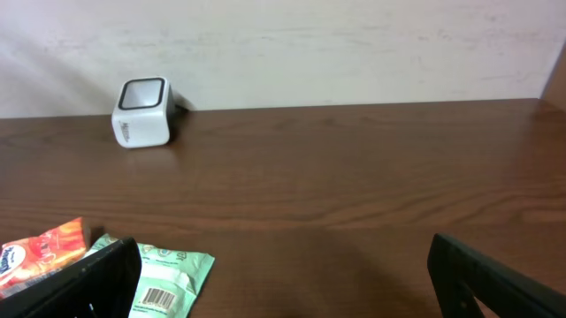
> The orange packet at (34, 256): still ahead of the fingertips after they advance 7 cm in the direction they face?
Yes.
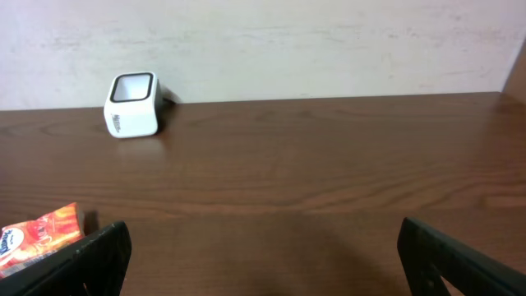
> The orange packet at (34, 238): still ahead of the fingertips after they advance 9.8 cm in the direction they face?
Yes.
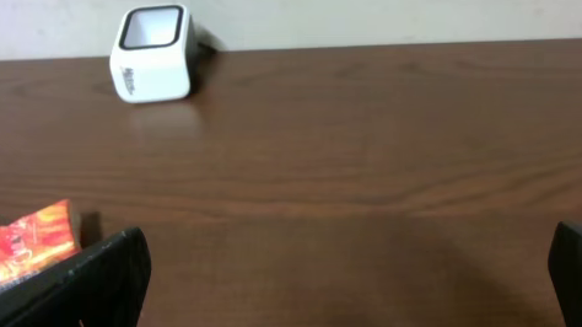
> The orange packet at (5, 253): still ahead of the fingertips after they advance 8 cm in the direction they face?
Yes.
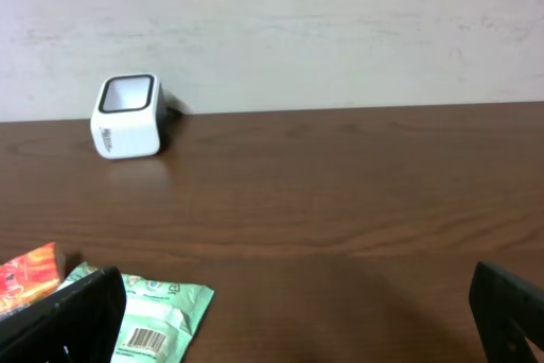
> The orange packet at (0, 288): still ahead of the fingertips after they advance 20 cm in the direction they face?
No.
